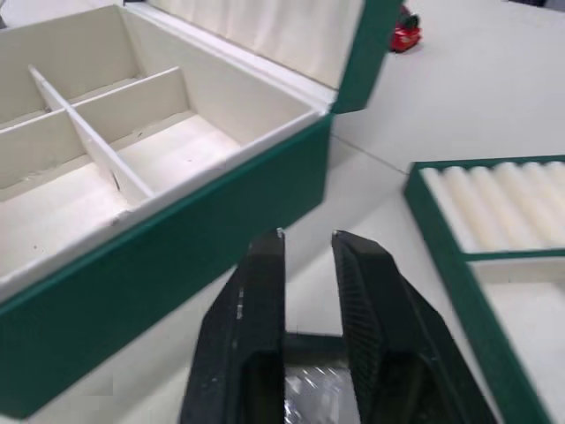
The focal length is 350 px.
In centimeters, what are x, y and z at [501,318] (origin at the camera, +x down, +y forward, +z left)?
(4.8, 15.4, -10.0)

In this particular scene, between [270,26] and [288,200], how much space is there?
0.10 meters

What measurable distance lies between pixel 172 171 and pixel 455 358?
0.654 ft

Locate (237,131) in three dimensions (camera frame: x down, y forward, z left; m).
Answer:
(-0.055, 0.238, 0.031)

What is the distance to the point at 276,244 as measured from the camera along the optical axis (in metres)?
0.08

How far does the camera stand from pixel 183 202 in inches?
5.13

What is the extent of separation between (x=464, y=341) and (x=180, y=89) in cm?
24.1

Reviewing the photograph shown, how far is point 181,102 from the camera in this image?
0.865 ft

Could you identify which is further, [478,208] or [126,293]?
[478,208]

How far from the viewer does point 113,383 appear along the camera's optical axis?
0.466 feet

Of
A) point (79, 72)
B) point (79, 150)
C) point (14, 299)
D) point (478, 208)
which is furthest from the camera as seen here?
point (79, 72)

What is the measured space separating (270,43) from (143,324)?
0.552ft

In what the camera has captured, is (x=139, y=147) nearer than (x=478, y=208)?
No

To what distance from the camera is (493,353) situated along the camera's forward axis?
0.431 feet

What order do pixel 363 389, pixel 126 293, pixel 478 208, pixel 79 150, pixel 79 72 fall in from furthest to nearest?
pixel 79 72 > pixel 79 150 > pixel 478 208 > pixel 126 293 > pixel 363 389

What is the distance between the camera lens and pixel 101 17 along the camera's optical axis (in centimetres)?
27.1

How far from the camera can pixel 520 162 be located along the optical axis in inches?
7.95

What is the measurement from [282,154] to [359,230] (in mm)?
69

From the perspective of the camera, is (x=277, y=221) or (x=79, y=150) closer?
(x=277, y=221)

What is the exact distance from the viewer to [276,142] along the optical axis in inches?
6.03

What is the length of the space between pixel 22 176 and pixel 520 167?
305 millimetres

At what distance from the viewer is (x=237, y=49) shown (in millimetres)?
221

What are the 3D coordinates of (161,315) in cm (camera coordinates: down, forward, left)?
(4.7, 15.5, 5.4)
